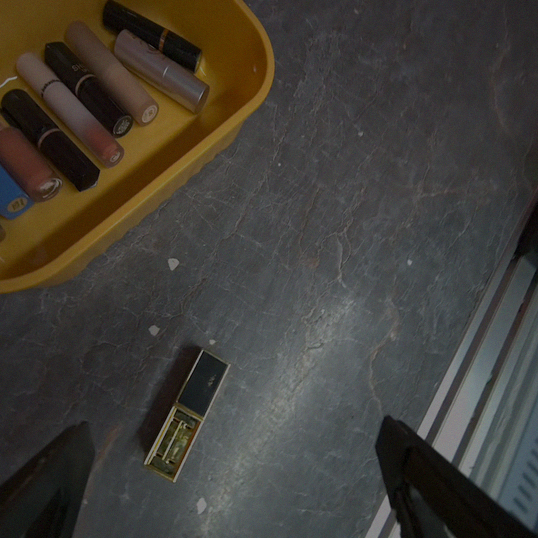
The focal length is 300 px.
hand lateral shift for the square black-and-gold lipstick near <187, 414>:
3 centimeters to the left
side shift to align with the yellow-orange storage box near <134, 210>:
6 centimeters to the left
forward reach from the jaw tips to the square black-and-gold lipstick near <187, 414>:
7 centimeters
